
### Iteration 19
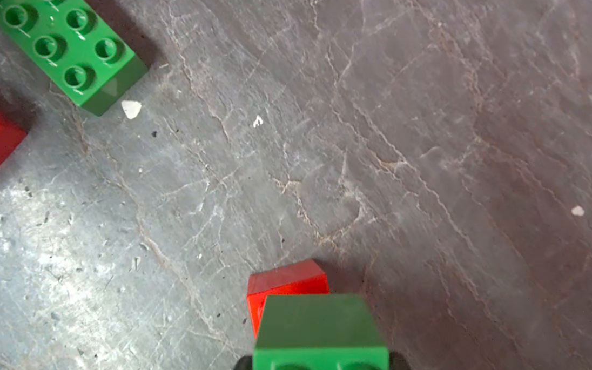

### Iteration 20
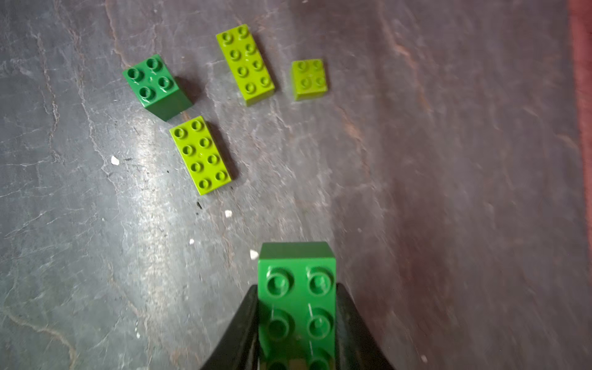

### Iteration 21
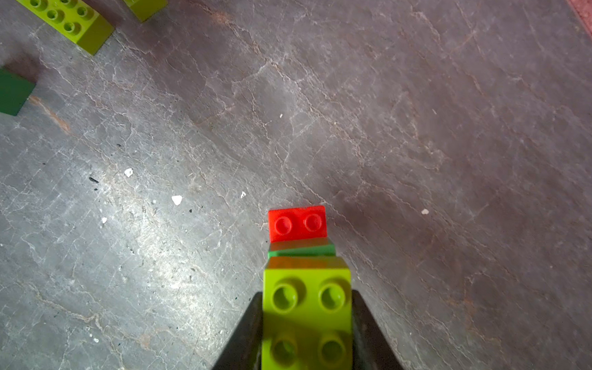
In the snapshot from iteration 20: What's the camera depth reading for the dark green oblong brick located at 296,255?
9 cm

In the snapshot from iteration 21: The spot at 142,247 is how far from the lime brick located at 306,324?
19 cm

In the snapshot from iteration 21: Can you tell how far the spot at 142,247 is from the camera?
21 cm

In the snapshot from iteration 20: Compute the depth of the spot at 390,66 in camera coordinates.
25 cm

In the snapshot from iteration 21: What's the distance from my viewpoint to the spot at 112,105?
21 cm

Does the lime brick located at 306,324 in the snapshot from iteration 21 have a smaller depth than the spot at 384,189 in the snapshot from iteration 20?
yes

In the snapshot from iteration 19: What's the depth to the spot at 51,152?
17 cm

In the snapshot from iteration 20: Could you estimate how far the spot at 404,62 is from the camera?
25 cm

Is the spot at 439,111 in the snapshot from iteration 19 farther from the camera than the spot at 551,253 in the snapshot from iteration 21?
no

